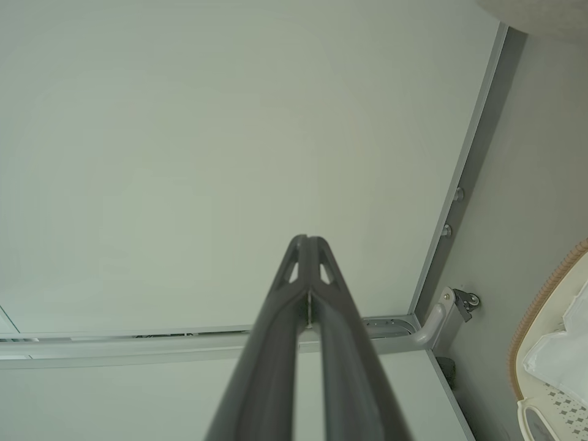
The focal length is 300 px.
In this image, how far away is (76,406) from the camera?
660mm

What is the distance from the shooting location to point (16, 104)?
1.740ft

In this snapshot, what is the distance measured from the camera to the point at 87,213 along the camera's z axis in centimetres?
65.7

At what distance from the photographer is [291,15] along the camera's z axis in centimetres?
50.4

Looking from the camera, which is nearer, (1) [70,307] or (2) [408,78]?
(2) [408,78]

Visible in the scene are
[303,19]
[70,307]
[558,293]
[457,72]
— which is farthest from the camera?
[70,307]

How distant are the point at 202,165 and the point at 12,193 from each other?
40.1 centimetres

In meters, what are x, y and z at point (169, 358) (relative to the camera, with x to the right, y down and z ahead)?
(-0.318, 0.354, 0.770)

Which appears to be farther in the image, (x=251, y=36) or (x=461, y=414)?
(x=461, y=414)

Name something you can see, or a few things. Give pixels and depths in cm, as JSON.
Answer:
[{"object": "basket", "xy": [556, 276], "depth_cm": 35.8}]

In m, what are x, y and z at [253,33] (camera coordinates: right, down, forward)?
(-0.069, -0.324, 0.516)

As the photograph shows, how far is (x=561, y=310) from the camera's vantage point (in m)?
0.378

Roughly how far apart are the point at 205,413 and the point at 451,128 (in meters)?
0.820

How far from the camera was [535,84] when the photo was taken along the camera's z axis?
1.766 ft

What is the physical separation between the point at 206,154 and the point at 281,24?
11.01 inches

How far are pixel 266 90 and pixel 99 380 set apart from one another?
2.521ft

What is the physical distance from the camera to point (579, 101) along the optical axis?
45.7 cm

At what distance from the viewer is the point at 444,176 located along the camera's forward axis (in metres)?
0.685
